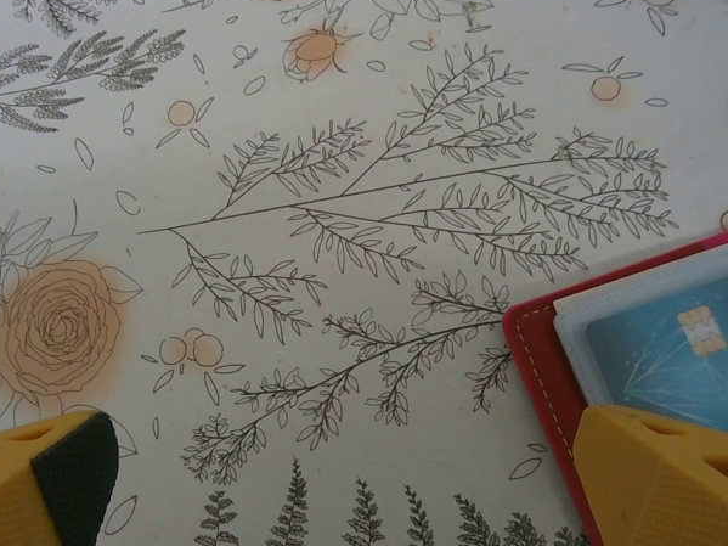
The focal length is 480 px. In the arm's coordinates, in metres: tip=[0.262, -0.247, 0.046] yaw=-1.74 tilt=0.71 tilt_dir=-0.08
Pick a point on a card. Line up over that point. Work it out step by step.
Card: at (659, 352)
Going straight down, the gripper lands at: (355, 419)
Offset right in the picture ≈ 0.076 m
Offset up in the picture ≈ 0.016 m
Picture right, in the arm's axes = (cos(yaw), sin(yaw)) = (cos(-1.74), sin(-1.74)) = (-0.168, -0.986)
Picture up, in the arm's axes = (-sin(yaw), cos(yaw)) = (0.986, -0.168)
Move = offset right × picture right + offset up × picture up = 0.076 × (-0.168, -0.986) + 0.016 × (0.986, -0.168) = (0.003, -0.078) m
New position = tip + move = (0.262, -0.247) + (0.003, -0.078) = (0.265, -0.325) m
Length of the move = √(0.003² + (-0.078)²) = 0.078 m
Lined up before the move (within 0.02 m)? 0.078 ≥ 0.02, so no
